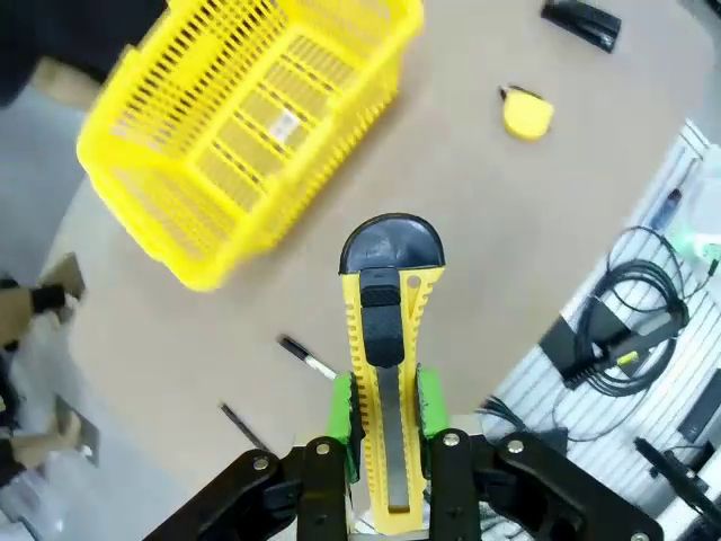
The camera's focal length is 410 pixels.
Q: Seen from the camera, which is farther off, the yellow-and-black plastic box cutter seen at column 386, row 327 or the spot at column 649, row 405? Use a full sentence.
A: Of the yellow-and-black plastic box cutter seen at column 386, row 327 and the spot at column 649, row 405, the one sitting further away is the spot at column 649, row 405.
